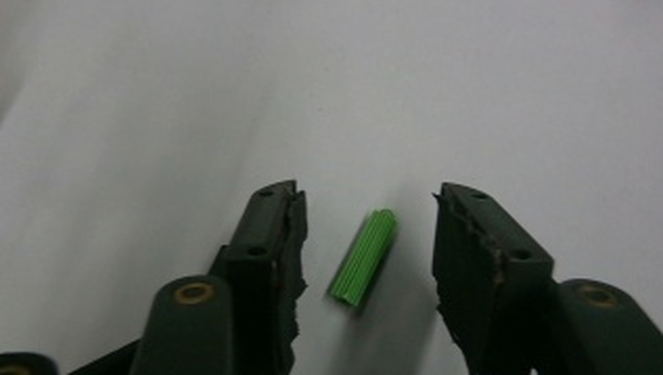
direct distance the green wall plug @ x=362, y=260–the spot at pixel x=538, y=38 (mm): 92
